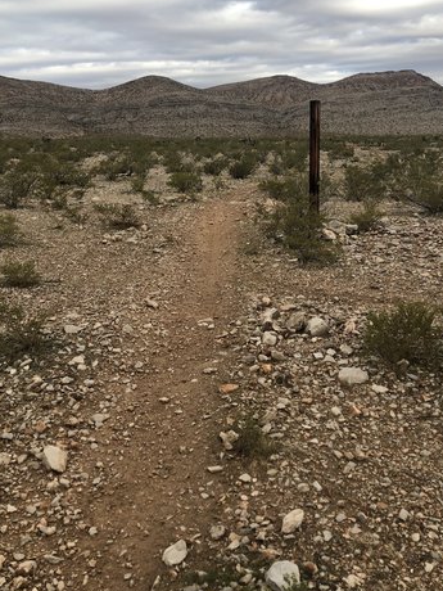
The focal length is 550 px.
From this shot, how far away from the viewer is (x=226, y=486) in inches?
160

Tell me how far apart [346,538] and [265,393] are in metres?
1.68

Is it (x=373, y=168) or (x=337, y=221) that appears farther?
(x=373, y=168)

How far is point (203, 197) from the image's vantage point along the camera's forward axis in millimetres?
14668

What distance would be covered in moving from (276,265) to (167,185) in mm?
8965

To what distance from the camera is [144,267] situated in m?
8.80

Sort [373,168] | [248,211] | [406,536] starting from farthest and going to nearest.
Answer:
1. [373,168]
2. [248,211]
3. [406,536]

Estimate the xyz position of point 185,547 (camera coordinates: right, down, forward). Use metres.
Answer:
(-0.22, 1.58, 3.55)

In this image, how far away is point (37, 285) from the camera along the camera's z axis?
794 centimetres

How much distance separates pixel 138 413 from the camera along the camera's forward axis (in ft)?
16.3

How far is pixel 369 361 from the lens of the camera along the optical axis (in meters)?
5.43

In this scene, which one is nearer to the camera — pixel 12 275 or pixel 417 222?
pixel 12 275

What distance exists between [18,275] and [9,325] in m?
2.01

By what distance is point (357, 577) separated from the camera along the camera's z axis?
3327 millimetres

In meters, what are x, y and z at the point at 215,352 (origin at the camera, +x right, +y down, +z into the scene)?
(-0.07, 0.60, 5.88)

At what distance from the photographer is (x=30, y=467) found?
4.37m

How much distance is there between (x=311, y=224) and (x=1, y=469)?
6560 mm

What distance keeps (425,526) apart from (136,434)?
2319mm

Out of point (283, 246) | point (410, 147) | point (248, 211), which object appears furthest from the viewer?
point (410, 147)

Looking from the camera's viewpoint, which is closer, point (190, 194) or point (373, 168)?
point (190, 194)

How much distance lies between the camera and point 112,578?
3.45 metres

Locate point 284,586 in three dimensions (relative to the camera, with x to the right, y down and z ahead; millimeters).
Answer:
(357, 1638, 3190)

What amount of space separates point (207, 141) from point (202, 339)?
3359cm
